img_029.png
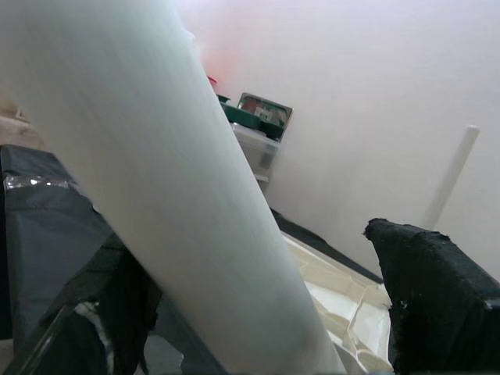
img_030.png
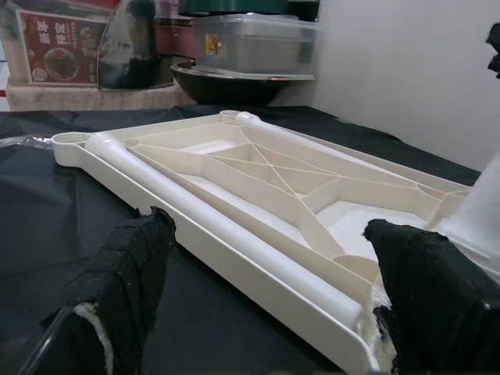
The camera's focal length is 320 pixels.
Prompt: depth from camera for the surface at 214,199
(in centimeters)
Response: 31.8cm

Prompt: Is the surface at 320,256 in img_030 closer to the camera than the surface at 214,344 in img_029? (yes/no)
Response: no

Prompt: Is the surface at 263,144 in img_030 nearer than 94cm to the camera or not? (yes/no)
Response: yes

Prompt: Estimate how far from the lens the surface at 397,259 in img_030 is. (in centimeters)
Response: 8.6cm

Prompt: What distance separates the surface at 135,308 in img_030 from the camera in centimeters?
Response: 7.1cm

